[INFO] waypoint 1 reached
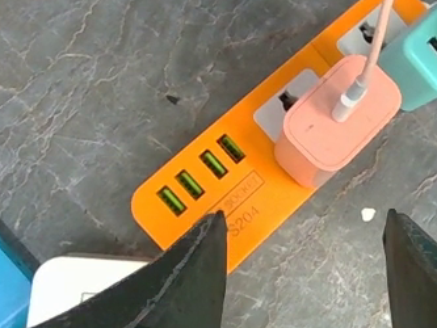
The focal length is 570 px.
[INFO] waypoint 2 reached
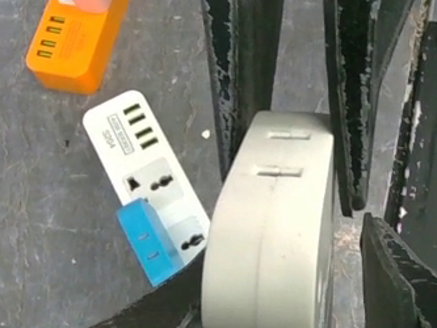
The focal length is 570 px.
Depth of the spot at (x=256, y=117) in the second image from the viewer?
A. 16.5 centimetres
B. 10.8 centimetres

B

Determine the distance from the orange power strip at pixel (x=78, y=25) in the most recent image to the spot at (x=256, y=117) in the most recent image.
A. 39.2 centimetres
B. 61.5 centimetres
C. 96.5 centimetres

A

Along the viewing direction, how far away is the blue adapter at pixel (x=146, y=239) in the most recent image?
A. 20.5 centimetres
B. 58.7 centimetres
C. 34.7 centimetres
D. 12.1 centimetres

C

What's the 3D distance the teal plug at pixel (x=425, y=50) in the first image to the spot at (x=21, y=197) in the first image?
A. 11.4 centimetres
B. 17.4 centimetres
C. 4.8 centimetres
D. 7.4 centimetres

B

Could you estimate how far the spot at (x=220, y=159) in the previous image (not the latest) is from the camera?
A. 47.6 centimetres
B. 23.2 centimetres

B

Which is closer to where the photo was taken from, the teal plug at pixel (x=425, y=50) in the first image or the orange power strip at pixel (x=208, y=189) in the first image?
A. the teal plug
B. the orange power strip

A

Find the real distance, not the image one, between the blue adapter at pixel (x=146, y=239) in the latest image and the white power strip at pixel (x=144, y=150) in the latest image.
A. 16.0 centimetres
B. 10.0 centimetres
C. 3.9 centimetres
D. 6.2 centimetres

B

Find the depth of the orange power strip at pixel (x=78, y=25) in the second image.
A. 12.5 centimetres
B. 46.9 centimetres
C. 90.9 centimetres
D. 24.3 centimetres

B

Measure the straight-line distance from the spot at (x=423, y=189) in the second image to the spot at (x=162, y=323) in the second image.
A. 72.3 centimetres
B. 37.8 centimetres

B

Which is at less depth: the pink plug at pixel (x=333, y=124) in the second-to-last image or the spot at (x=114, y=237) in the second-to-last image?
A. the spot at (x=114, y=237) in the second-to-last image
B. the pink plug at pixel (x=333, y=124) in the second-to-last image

B

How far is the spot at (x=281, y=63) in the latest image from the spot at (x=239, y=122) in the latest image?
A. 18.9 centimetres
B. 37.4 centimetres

B

